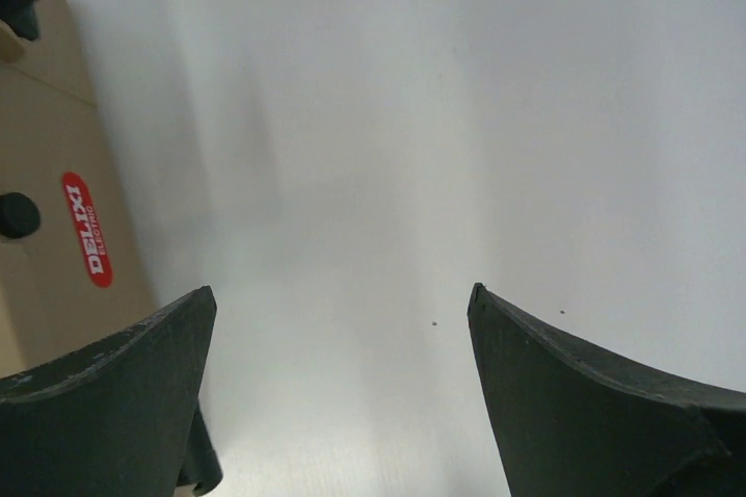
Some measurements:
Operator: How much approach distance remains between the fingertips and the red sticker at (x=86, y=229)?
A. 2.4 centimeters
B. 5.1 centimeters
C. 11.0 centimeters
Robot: C.
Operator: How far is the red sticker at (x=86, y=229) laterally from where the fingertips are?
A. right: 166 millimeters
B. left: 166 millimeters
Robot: B.
